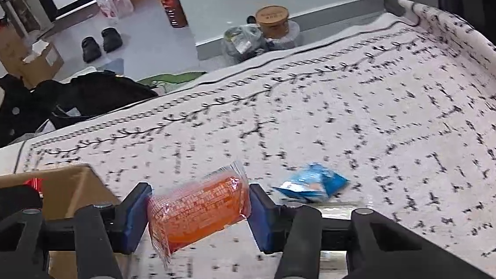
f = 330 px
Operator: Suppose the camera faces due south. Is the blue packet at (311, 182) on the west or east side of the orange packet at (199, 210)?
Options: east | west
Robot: west
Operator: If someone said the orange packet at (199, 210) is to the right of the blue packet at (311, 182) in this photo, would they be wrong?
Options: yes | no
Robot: yes
